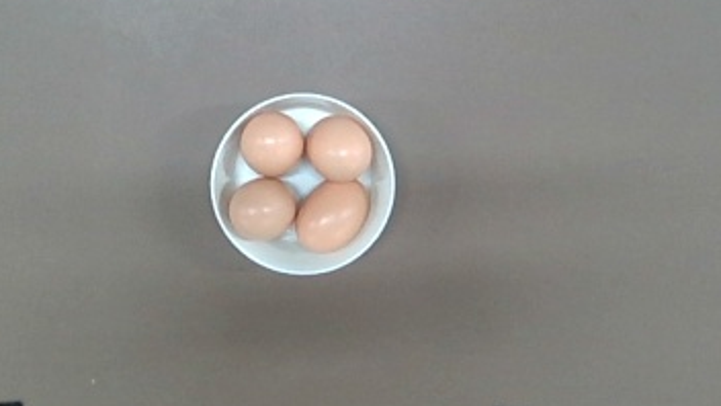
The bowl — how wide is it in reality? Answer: The bowl: about 12.1 cm.
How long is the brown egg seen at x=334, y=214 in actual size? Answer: It's about 5.5 cm long.
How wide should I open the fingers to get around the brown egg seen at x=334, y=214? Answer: 3.9 cm wide.
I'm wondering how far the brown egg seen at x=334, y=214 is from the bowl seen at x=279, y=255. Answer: They're about 4.7 cm apart.
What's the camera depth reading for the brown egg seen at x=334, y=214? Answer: That's 51.5 cm.
